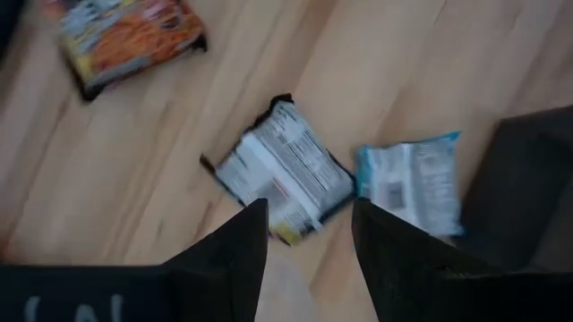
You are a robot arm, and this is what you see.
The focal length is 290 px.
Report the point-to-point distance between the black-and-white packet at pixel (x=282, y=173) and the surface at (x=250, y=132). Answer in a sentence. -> Between the black-and-white packet at pixel (x=282, y=173) and the surface at (x=250, y=132), the distance is 4.8 cm.
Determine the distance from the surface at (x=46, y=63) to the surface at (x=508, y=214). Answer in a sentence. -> A string stretched from the surface at (x=46, y=63) to the surface at (x=508, y=214) would measure 48.1 cm.
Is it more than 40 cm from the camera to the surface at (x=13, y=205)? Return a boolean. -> False
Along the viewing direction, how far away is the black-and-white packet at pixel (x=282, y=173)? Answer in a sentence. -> The depth at the black-and-white packet at pixel (x=282, y=173) is 27.5 cm.
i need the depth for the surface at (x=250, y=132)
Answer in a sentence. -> From where the picture was taken, the surface at (x=250, y=132) is about 26.5 cm away.
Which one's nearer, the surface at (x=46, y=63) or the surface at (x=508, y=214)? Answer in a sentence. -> Of the surface at (x=46, y=63) and the surface at (x=508, y=214), the one in front from the camera's view is the surface at (x=46, y=63).
